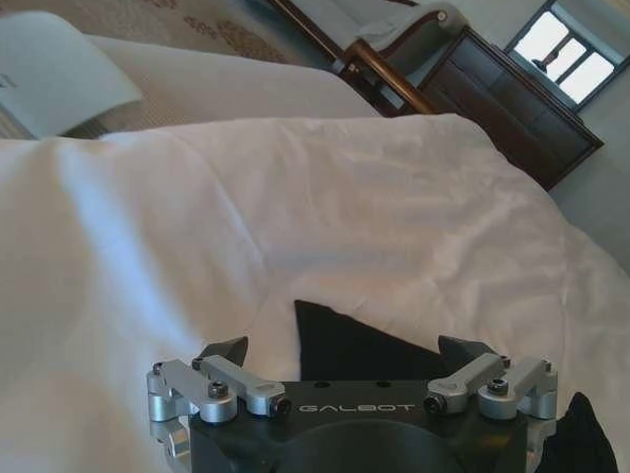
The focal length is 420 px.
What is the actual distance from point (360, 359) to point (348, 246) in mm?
123

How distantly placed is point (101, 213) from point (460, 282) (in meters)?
0.410

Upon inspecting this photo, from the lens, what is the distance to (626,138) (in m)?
2.822

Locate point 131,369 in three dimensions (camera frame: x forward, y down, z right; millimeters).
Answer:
(213, 68, -94)

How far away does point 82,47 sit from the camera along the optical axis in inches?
22.91

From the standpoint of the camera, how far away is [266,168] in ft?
1.212

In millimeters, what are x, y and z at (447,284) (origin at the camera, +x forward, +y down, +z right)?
(489, 56, 156)

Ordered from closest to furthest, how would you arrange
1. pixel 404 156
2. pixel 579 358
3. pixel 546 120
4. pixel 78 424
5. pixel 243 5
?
pixel 78 424 → pixel 579 358 → pixel 404 156 → pixel 546 120 → pixel 243 5

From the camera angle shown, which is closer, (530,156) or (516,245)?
(516,245)

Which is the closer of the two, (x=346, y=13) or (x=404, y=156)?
(x=404, y=156)

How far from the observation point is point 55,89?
536mm

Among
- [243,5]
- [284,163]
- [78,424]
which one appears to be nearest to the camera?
[78,424]

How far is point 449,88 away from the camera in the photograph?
283.8cm

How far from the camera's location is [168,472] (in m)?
0.192

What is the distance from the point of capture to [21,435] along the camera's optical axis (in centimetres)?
16.8

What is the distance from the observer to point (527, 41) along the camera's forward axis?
2930 millimetres

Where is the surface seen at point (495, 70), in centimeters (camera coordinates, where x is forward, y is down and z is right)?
(268.6, -106.0, 115.6)

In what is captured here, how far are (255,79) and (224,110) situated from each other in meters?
0.265

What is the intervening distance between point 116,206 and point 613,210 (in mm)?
3533

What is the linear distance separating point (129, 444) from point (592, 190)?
3.517m

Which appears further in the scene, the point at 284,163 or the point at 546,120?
the point at 546,120

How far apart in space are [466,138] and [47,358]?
124.4cm

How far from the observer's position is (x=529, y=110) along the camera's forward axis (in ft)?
8.702
